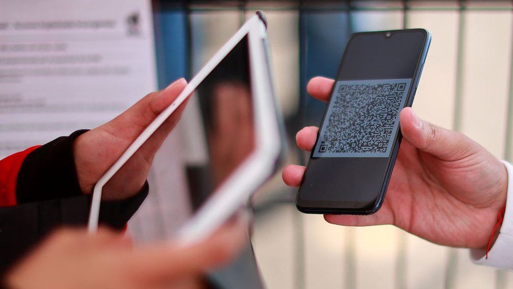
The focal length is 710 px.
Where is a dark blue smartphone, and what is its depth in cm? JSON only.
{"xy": [363, 122], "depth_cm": 58.7}
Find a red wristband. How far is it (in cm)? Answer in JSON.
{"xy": [495, 228], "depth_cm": 62.3}
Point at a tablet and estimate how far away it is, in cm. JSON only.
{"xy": [224, 131], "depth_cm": 48.1}
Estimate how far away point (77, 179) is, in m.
0.570
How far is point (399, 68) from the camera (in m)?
0.598
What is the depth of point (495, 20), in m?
0.812
